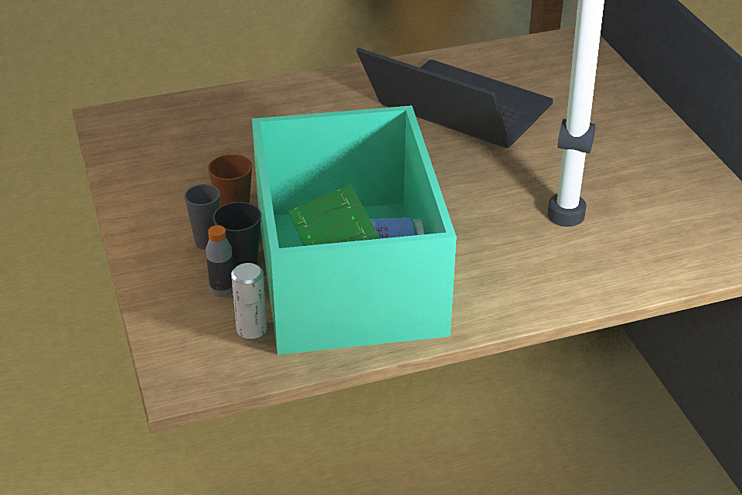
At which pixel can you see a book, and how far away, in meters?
(333,219), 2.056 meters

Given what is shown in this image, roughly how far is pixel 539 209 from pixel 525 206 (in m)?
0.028

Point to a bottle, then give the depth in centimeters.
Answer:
(219, 262), 208.8 centimeters

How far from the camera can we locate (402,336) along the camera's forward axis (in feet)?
6.702

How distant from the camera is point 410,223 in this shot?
207.6cm

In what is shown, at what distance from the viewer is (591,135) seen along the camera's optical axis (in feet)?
7.133

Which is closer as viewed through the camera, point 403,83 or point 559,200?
point 559,200

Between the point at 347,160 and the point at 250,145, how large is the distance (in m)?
0.330

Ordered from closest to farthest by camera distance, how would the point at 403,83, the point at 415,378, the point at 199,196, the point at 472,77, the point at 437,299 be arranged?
the point at 437,299, the point at 199,196, the point at 403,83, the point at 472,77, the point at 415,378

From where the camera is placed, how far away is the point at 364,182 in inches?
90.82

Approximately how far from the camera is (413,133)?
2162mm

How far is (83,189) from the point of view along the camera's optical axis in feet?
11.661

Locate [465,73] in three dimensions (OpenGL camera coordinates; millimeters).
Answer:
(217, 397, -2723)

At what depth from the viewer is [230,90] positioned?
2.685 metres

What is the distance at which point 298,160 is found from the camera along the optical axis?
225.0 centimetres

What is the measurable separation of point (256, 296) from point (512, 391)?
109.9cm

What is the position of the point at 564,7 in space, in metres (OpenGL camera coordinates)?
(0.726, 0.900, -4.460)

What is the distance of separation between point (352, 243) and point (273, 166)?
0.402 meters

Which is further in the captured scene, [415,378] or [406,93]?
[415,378]
